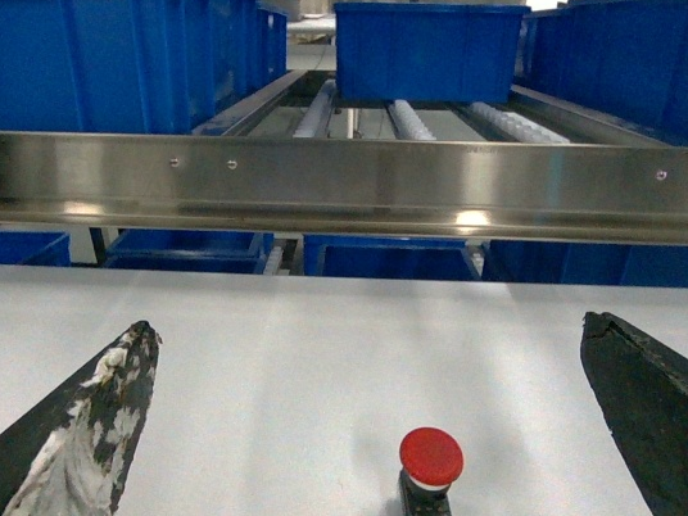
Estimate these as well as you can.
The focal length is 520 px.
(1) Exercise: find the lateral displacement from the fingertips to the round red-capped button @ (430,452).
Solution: 53 millimeters right
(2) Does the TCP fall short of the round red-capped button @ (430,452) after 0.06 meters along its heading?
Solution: yes
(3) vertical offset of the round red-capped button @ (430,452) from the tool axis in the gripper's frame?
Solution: 211 millimeters down
